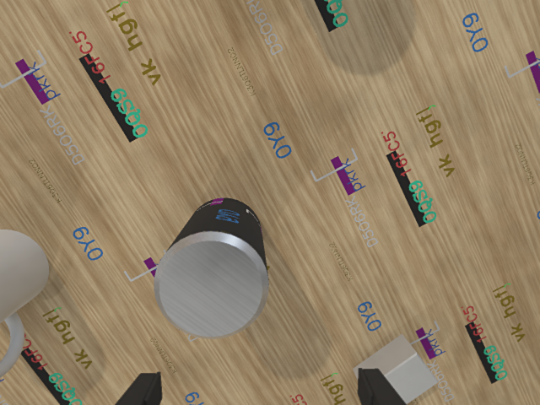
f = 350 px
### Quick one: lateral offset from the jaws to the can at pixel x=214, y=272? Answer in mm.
Best guess: 26 millimeters left.

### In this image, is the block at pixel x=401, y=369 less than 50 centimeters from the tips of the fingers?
Yes

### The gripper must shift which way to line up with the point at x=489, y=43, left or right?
Right.

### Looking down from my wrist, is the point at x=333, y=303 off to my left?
No

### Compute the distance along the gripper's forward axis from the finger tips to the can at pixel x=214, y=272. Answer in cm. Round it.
That'd be 6 centimeters.

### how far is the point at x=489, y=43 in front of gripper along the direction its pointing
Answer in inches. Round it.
About 8 inches.

